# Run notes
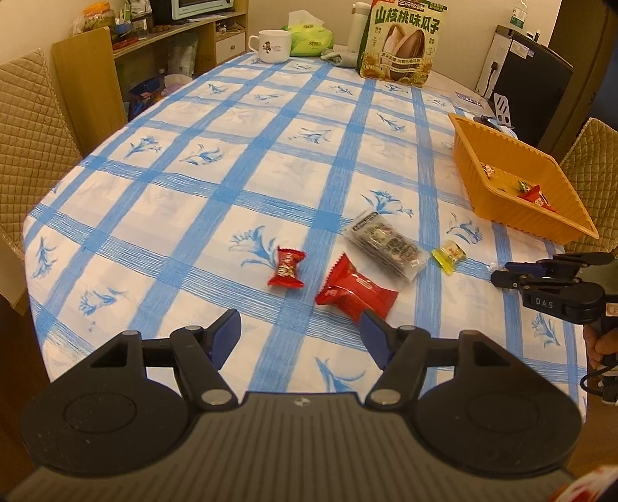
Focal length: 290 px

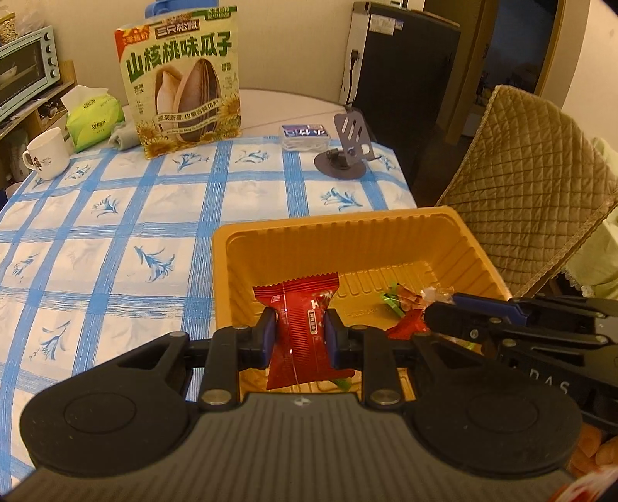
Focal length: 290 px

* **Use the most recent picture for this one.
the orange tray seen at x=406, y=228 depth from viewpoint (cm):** 30.9
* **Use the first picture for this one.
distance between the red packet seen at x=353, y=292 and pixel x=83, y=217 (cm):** 33.1
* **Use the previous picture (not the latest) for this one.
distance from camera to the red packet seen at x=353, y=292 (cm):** 23.0
